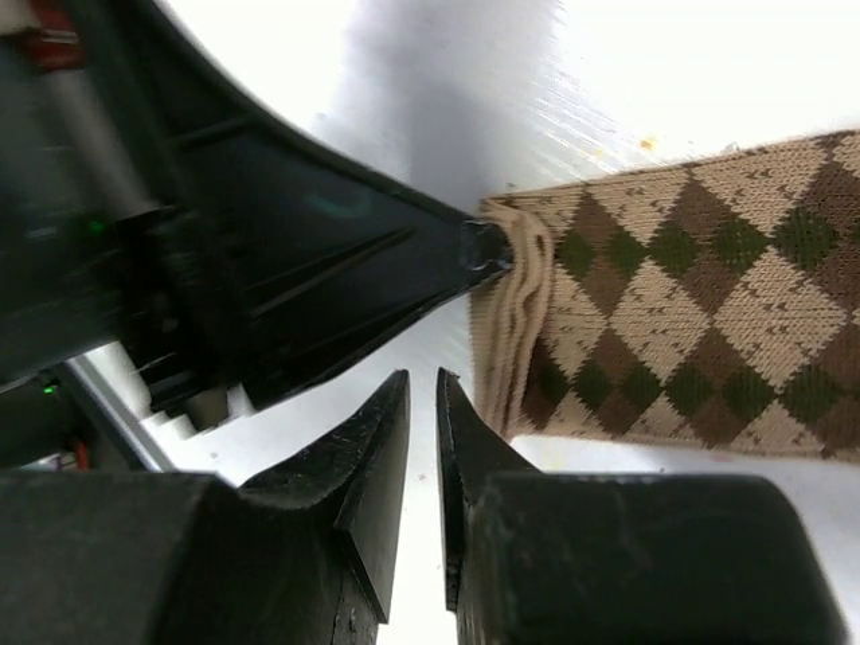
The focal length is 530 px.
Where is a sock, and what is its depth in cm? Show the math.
Pixel: (672, 241)
Opposite edges: (665, 168), (665, 444)
Apparent size = 444 - 168 = 276 px
Real size ≈ 7.7 cm
Depth = focal length × real size / apparent size = 530 × 7.7 / 276 = 14.8 cm
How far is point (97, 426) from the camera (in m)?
0.39
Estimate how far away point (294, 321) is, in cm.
13.2
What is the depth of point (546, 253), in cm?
15.6
